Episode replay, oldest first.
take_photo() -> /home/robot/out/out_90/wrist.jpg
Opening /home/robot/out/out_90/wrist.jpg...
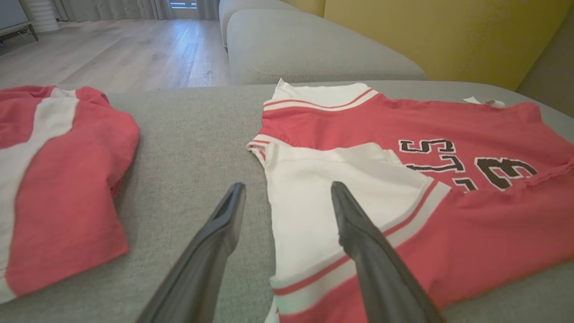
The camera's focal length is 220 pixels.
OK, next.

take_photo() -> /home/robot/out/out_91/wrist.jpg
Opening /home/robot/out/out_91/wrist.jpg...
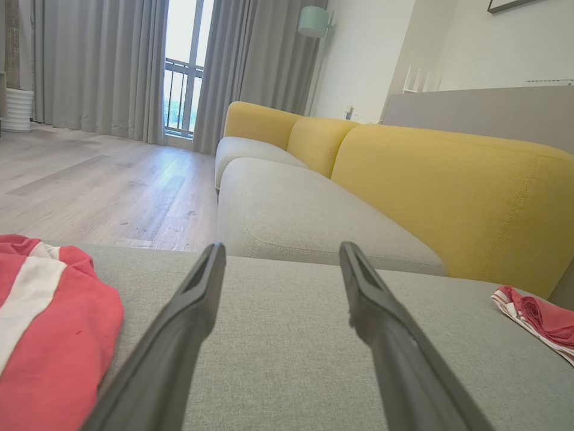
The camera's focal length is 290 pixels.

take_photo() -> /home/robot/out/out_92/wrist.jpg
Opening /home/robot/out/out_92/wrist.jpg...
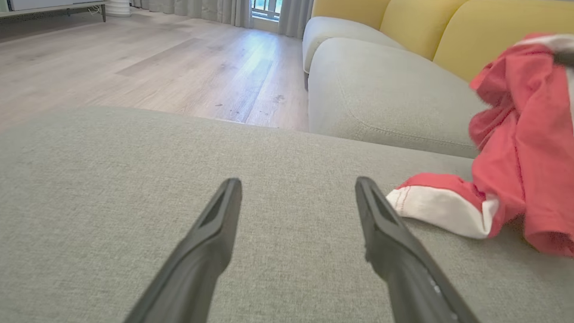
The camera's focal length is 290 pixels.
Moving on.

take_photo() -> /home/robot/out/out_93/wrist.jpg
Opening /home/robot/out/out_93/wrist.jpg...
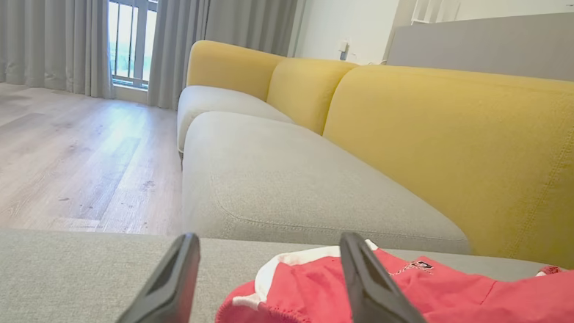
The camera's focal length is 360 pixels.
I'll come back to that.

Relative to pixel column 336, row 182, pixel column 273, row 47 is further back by 292.0 cm.
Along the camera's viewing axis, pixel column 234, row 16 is 353.4 cm out.
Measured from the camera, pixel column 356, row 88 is 151.9 cm away.
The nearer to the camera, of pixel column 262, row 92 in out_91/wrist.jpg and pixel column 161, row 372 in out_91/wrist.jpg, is pixel column 161, row 372 in out_91/wrist.jpg.
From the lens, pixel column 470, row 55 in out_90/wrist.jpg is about 59.4 cm away.
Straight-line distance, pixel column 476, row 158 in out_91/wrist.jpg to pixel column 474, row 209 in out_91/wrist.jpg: 15.1 cm.
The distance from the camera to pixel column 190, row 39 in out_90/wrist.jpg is 204.6 cm.
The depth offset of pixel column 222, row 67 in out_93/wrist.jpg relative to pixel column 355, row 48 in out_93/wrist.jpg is 48.2 cm.
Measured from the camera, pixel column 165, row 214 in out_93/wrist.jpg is 129.1 cm away.
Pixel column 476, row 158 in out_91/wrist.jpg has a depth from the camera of 81.8 cm.
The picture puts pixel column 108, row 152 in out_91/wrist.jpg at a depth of 250.3 cm.
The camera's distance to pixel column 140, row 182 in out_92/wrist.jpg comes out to 24.5 cm.
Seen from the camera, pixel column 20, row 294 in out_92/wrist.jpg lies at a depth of 15.4 cm.
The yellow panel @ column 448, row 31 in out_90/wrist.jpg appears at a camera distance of 62.1 cm.
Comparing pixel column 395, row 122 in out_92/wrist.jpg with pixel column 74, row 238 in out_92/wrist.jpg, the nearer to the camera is pixel column 74, row 238 in out_92/wrist.jpg.
